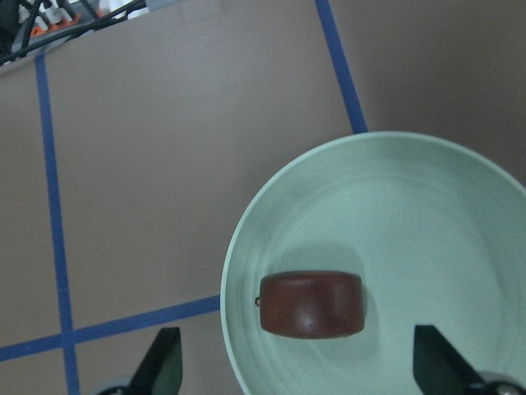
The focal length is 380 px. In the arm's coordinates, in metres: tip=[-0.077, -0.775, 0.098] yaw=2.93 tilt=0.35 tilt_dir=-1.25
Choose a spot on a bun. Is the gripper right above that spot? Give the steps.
Bun: pixel (312, 304)
Going straight down, the gripper lands at: (305, 320)
Error right in the picture ≈ 0.004 m
Error up in the picture ≈ 0.008 m
Picture right, in the arm's axes = (cos(yaw), sin(yaw)) = (cos(2.93), sin(2.93)) = (-0.978, 0.210)
Picture up, in the arm's axes = (-sin(yaw), cos(yaw)) = (-0.210, -0.978)
Move = error right × picture right + error up × picture up = 0.004 × (-0.978, 0.210) + 0.008 × (-0.210, -0.978) = (-0.006, -0.007) m
Goal = tip + move = (-0.077, -0.775) + (-0.006, -0.007) = (-0.083, -0.782) m
Length of the move = √((-0.006)² + (-0.007)²) = 0.009 m
Lined up (within 0.02 m)? 0.009 < 0.02, so yes
